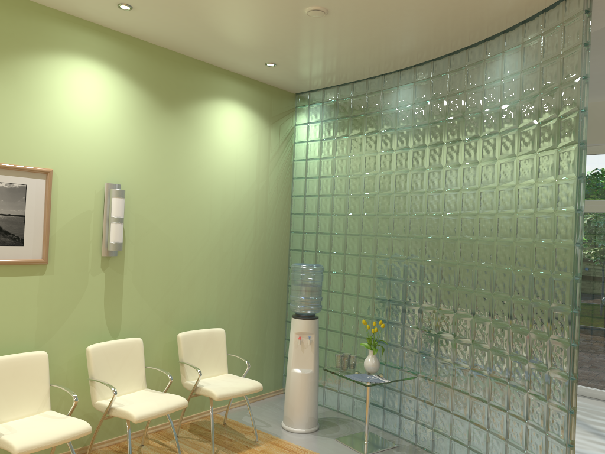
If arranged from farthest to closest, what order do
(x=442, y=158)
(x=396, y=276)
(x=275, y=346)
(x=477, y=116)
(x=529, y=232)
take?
(x=275, y=346) > (x=396, y=276) > (x=442, y=158) > (x=477, y=116) > (x=529, y=232)

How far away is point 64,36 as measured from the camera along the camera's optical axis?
3.90m

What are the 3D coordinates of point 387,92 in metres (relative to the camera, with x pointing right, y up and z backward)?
(0.81, 1.28, -5.00)

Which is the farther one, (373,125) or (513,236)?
(373,125)

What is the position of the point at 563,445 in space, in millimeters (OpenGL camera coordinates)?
(1559, -1302, -3125)

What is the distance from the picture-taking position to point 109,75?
4178 millimetres

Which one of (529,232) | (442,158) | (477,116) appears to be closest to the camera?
(529,232)

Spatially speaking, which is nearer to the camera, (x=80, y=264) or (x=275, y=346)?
(x=80, y=264)

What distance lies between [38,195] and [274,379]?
3.16 metres

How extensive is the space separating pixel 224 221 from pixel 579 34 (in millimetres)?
3327

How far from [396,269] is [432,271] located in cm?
43

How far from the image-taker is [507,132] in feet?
12.5

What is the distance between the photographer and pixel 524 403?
351 centimetres

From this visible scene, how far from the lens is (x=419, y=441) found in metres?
4.51

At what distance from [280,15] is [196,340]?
9.15 feet

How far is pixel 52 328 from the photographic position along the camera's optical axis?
3887mm

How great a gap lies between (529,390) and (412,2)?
2.68 metres

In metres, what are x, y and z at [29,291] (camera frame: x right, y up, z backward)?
(-1.95, -0.46, -3.75)

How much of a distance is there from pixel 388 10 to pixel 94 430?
387cm

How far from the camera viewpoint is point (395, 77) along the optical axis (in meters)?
4.92

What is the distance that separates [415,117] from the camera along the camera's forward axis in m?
4.71

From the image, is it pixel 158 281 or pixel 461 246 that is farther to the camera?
pixel 158 281

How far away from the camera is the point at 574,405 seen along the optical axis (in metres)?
3.12
